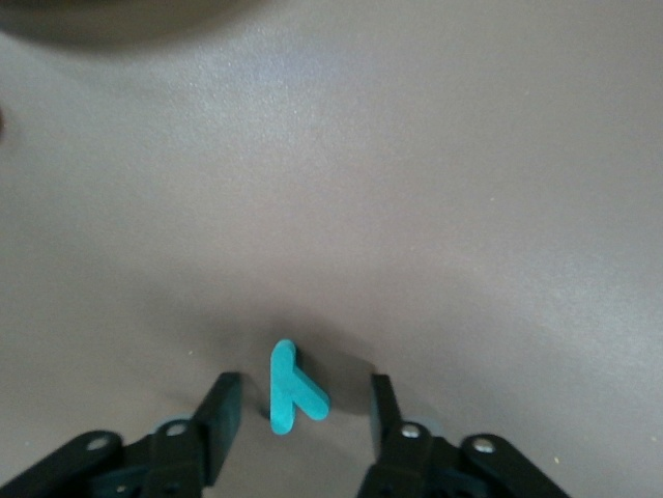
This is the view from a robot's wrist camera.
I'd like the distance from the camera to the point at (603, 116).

150 mm

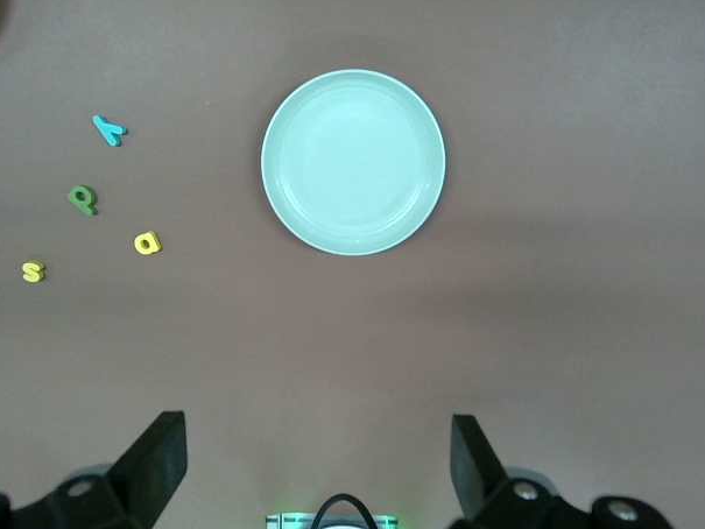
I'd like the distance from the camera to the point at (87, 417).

612 mm

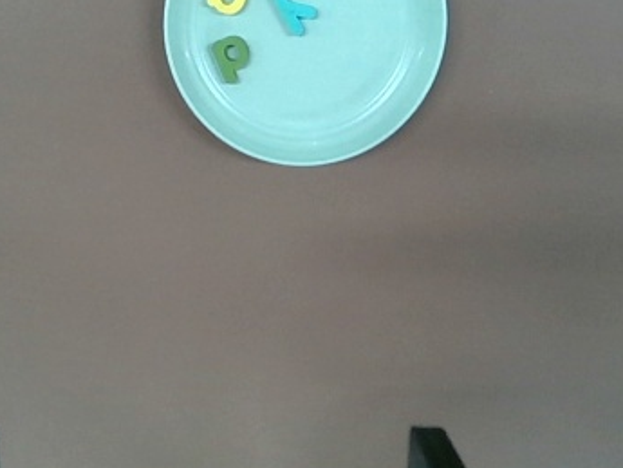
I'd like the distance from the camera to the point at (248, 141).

517 mm

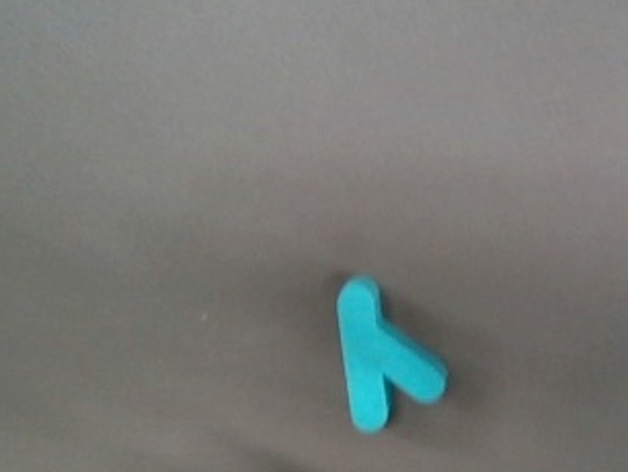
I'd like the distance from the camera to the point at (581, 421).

182 mm

